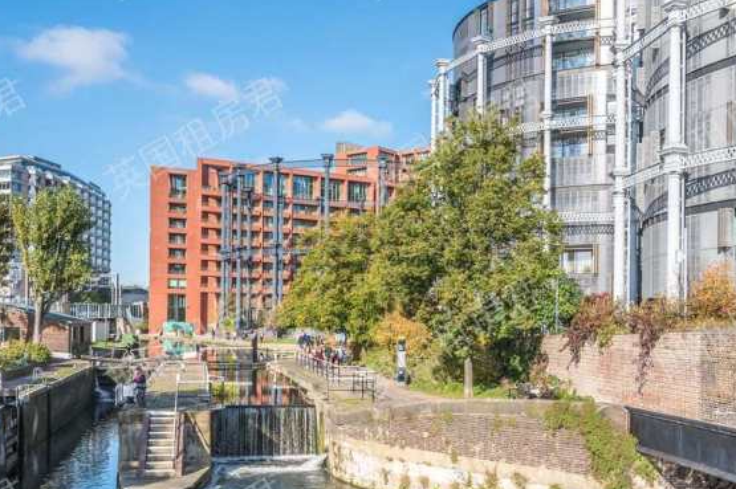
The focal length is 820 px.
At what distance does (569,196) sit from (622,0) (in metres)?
16.1

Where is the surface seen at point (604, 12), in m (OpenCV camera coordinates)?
(13.32, -13.28, 50.60)

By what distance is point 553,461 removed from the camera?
22907mm

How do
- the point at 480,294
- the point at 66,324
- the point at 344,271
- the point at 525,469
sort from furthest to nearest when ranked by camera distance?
the point at 66,324 > the point at 344,271 > the point at 480,294 > the point at 525,469

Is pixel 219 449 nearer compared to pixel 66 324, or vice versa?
pixel 219 449

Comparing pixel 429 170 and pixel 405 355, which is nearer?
pixel 429 170

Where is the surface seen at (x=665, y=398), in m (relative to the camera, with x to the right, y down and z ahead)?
(7.77, 4.14, 22.94)

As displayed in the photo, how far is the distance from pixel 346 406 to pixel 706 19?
2129cm

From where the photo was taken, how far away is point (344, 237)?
166 ft

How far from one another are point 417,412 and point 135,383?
51.7 ft

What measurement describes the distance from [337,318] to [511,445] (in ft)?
86.4

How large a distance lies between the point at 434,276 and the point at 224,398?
1777 cm

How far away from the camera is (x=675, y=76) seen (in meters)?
33.5

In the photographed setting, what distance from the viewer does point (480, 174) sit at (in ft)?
95.3

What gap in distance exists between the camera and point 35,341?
2207 inches

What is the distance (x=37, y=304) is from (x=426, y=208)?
37.0m

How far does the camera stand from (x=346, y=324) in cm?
4843

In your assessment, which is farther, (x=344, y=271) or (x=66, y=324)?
(x=66, y=324)

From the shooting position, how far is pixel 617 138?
123ft

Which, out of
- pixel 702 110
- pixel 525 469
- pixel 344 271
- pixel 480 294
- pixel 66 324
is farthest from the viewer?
pixel 66 324

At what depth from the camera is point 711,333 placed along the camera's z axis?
70.1 feet

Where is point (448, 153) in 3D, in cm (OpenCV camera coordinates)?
(268, -311, 2916)

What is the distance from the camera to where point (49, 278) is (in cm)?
5474
